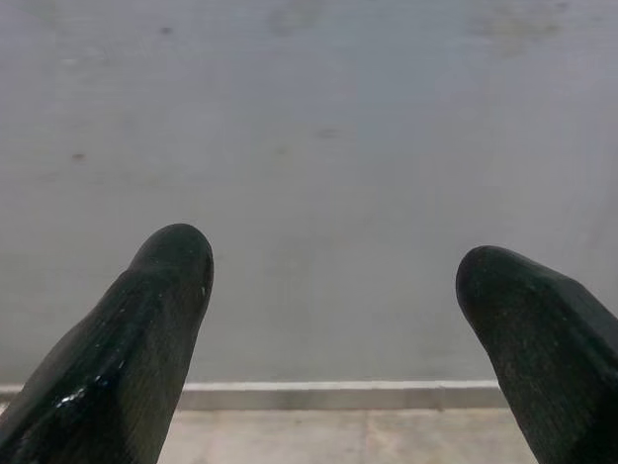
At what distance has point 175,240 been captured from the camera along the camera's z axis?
93 mm

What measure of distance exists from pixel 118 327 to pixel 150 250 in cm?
2.7

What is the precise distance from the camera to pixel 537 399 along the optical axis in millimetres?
71

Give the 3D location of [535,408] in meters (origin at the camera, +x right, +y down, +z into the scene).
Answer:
(0.041, 0.032, 0.072)

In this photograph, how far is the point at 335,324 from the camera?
831mm

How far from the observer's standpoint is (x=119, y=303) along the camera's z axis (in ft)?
0.219

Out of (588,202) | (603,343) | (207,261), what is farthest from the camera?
(588,202)

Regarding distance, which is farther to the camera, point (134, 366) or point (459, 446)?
point (459, 446)

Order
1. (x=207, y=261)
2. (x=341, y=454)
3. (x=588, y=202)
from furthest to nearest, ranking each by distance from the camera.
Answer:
(x=341, y=454) > (x=588, y=202) > (x=207, y=261)

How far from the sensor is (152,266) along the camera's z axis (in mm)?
79

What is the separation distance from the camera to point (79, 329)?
6.2cm

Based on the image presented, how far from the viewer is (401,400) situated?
0.935 m

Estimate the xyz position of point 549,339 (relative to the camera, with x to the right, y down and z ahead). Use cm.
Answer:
(4.1, 1.8, 6.8)

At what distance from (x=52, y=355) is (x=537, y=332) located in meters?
0.080

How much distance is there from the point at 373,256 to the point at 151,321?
70.4 cm

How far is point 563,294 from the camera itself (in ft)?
0.233

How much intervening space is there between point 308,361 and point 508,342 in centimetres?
85.3

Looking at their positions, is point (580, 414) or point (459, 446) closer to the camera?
point (580, 414)

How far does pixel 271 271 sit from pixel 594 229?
61.7 cm

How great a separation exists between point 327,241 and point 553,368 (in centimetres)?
67.6

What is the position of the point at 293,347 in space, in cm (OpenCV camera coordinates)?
(-3.3, 25.1, 86.6)

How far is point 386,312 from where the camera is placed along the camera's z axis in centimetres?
81.0

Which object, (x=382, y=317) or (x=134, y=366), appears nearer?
(x=134, y=366)
